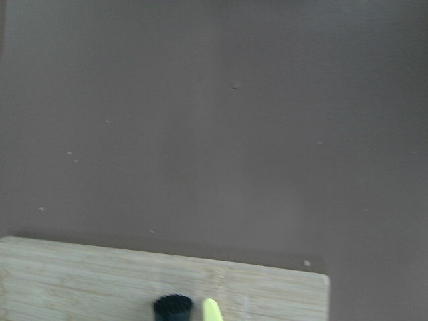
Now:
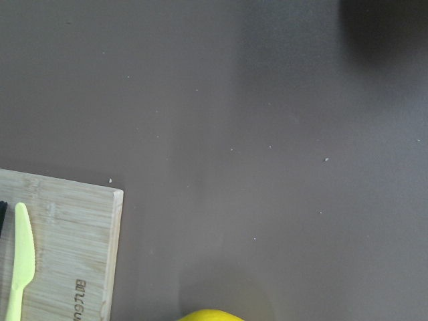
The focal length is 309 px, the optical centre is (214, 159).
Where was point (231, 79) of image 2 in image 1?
out of view
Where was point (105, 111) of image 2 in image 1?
[291, 183]
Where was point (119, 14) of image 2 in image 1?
[297, 72]
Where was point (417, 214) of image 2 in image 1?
out of view
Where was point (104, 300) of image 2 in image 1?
out of view
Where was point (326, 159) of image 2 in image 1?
out of view
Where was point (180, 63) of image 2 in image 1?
[385, 122]
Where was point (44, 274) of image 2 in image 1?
out of view
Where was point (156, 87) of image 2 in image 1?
[356, 153]
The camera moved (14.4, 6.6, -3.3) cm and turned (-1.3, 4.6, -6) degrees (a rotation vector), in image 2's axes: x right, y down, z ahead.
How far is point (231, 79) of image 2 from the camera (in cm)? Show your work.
Match in image 1: out of view, so can't triangulate
Depth by eye ≈ 26.8 cm
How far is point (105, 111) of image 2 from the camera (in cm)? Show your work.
Match in image 1: (291, 183)
Lens distortion: small
With the camera's turn undone = (291, 183) rotated by (1.3, -4.6, 6) degrees = (263, 182)
Shift in x = 263 − 105 = 158 px
Pixels from centre = 263 − 214 = 49 px
Depth = (focal length × move right − pixels from centre × move ahead) ÷ shift = (309 × 14.4 − 49 × (-3.3)) ÷ 158 = (4449.6 − (-161.7)) ÷ 158 = 4611.3 ÷ 158 = 29.2 cm
